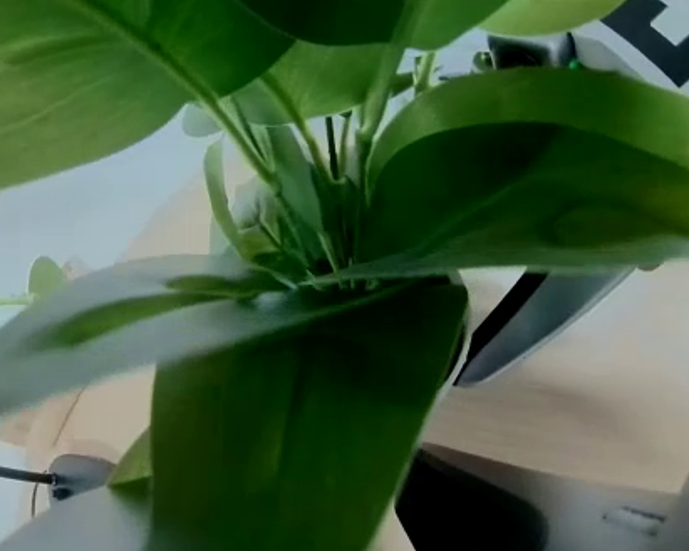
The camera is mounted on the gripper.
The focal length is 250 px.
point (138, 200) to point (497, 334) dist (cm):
55.8
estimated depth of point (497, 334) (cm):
8.5
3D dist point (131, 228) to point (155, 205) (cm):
6.8
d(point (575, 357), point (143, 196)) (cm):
62.8
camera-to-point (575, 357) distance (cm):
12.6
